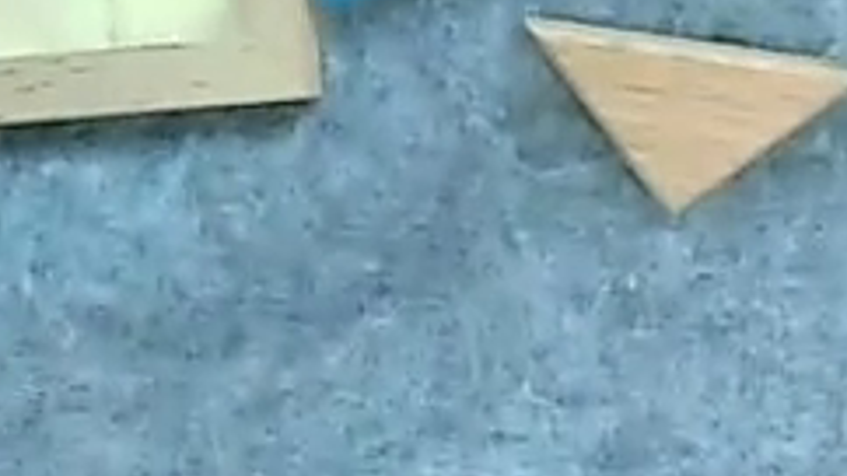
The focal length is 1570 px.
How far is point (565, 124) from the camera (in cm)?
22.6
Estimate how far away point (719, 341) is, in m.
0.23
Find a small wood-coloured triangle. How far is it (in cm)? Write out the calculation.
Position in the image: (698, 103)
Endpoints: (673, 212), (698, 38)
Size in the image = √((698 − 673)² + (212 − 38)²) = 176 px
True size ≈ 2.4 cm
Depth = focal length × true size / size in the image = 1570 × 2.4 / 176 = 21.4 cm
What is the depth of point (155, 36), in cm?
22.5
